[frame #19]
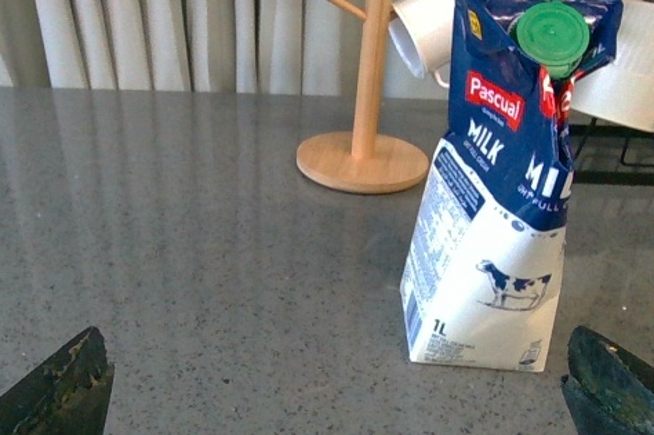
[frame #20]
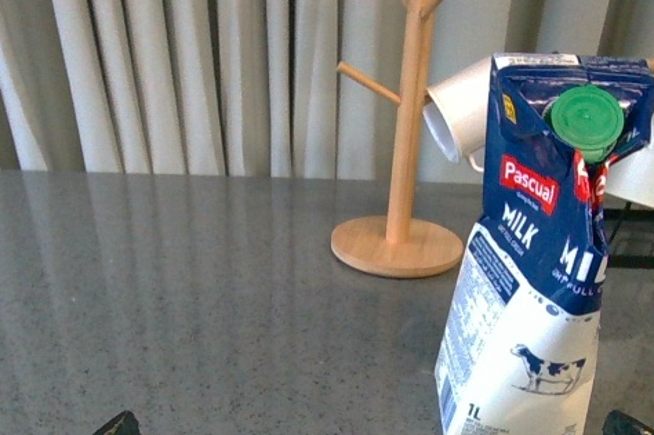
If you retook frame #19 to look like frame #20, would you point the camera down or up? up
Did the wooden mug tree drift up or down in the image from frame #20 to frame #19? up
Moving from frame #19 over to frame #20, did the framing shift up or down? up
